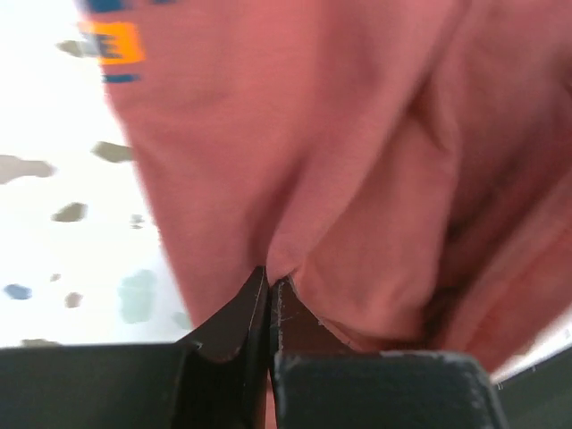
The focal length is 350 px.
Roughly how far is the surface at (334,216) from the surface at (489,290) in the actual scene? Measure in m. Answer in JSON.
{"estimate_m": 0.083}
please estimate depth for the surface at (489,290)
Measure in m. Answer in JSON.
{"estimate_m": 0.162}
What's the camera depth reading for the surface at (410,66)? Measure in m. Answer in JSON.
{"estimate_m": 0.136}
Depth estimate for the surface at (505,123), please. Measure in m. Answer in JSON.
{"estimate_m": 0.161}
